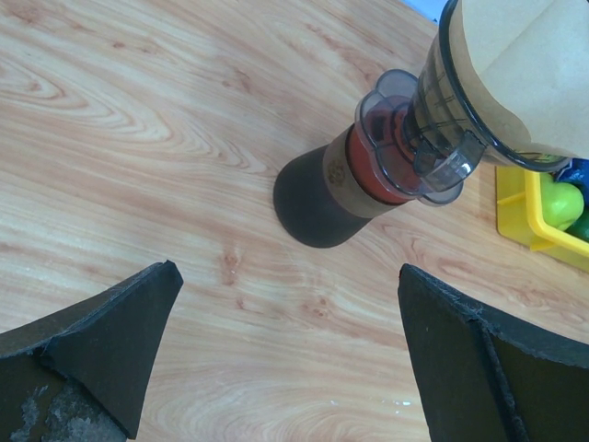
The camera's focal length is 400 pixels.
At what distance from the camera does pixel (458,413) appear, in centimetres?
9.8 cm
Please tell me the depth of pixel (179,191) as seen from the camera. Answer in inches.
12.8 in
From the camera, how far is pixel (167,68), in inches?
13.7 in
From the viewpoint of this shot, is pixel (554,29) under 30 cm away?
yep
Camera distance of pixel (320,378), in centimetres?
33.7 cm
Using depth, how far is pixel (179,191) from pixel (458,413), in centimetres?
27.4 cm
